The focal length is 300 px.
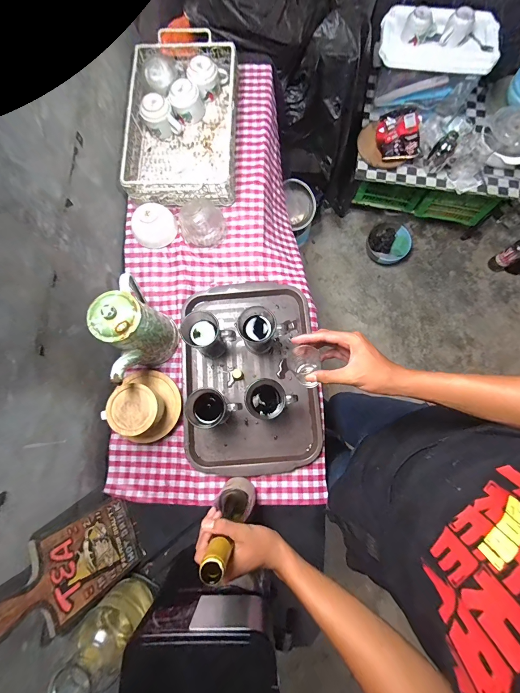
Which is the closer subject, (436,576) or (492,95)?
(436,576)

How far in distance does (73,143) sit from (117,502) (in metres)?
0.734

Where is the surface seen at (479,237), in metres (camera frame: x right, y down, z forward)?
(1.172, -0.586, 1.605)

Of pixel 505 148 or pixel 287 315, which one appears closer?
pixel 287 315

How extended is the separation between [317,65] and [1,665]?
1.444 meters

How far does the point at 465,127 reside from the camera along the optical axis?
1185mm

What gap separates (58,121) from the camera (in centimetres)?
53.9

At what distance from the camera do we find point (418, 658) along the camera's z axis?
33.6 cm

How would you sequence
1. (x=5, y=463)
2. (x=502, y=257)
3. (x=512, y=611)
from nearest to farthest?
(x=512, y=611) < (x=5, y=463) < (x=502, y=257)

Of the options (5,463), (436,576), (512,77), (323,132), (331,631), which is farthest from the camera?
(512,77)

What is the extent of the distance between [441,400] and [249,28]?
103.8 centimetres

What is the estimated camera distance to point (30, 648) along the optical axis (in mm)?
479

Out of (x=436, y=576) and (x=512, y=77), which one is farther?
(x=512, y=77)

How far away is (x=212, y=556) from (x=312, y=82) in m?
1.224

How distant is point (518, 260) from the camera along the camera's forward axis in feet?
4.696

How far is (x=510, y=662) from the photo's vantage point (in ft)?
0.592

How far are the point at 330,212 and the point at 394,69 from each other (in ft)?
1.952

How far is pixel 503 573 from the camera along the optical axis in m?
0.213

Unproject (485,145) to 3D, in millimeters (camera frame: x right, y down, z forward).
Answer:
(829, -742, 1104)

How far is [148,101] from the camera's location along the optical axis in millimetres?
768

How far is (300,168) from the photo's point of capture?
1.366 meters

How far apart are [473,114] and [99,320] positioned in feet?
5.553

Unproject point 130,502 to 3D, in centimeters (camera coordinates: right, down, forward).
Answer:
(-28.6, 34.5, 66.2)
